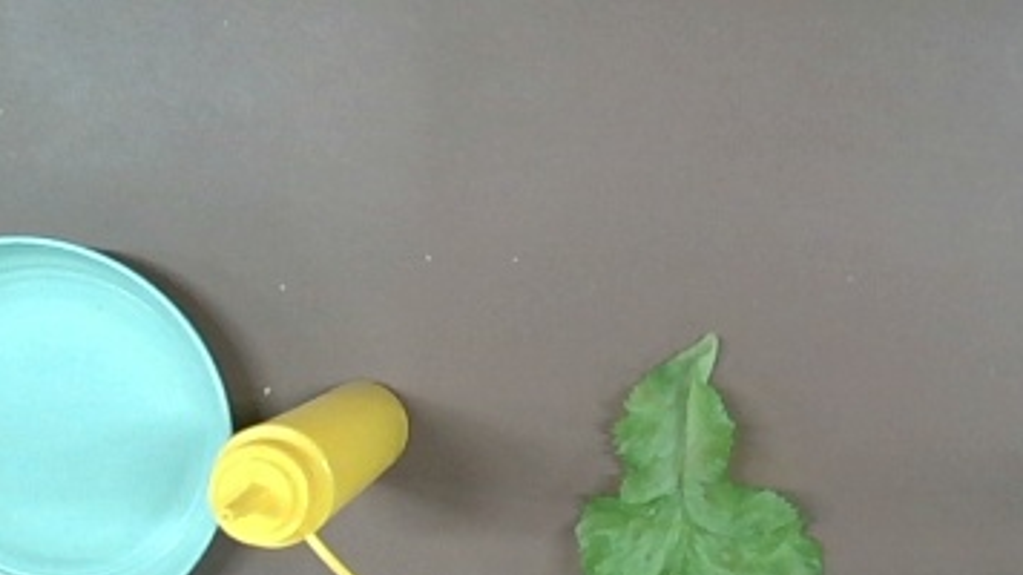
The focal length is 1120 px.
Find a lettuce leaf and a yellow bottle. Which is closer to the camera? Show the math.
Lettuce leaf: pixel (696, 550), depth ≈ 55.3 cm
Yellow bottle: pixel (308, 467), depth ≈ 41.8 cm
Comparison: 41.8 < 55.3
Answer: yellow bottle
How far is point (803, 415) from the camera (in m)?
0.557
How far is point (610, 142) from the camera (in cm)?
54.4
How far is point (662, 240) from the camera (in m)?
0.549
